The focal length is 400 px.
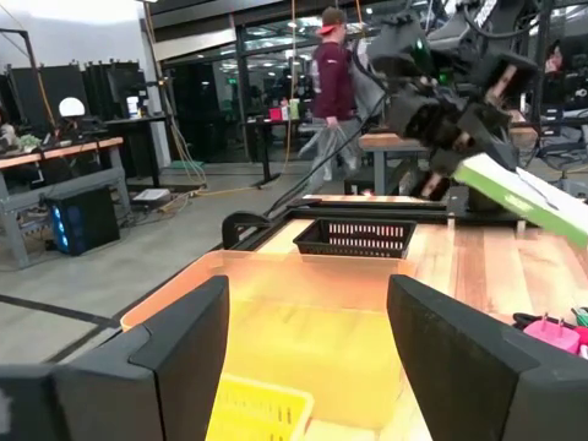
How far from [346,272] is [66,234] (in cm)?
295.2

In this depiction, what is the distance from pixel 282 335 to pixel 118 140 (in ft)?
11.057

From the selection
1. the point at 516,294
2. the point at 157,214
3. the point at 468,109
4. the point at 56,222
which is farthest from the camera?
the point at 157,214

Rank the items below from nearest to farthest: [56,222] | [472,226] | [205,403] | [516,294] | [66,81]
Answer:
[205,403] → [516,294] → [472,226] → [56,222] → [66,81]

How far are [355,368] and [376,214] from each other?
45.5 cm

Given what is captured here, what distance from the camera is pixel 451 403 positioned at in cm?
7.7

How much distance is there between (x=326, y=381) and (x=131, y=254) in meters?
2.877

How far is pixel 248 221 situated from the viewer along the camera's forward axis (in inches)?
29.55

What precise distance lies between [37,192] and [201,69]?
2951 millimetres

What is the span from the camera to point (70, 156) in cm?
307.9

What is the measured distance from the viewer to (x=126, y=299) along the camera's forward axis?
2232mm

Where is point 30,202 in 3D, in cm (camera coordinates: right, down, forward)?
(-187.9, -12.7, 272.5)

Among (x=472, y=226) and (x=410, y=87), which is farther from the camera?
(x=472, y=226)

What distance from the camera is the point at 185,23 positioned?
16.235ft

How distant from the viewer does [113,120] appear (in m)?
3.590

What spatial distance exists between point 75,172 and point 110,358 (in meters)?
3.596

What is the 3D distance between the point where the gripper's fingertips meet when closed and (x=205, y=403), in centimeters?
4.0

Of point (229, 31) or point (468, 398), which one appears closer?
point (468, 398)

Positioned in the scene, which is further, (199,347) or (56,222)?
(56,222)

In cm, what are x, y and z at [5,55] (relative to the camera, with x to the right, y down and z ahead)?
(-270.2, -154.4, 357.6)

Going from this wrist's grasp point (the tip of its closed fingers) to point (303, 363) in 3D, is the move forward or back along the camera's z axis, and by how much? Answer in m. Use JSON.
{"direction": "forward", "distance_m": 0.276}

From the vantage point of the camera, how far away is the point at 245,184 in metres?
4.878

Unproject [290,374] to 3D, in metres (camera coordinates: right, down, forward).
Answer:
(-0.003, 0.144, 0.371)

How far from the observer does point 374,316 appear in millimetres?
454

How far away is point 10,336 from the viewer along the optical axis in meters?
1.910

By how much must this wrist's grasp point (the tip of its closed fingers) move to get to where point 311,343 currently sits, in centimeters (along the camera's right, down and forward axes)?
(1.3, 10.9, 30.6)

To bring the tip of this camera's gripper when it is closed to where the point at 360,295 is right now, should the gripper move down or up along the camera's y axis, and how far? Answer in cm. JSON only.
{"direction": "down", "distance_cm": 6.8}
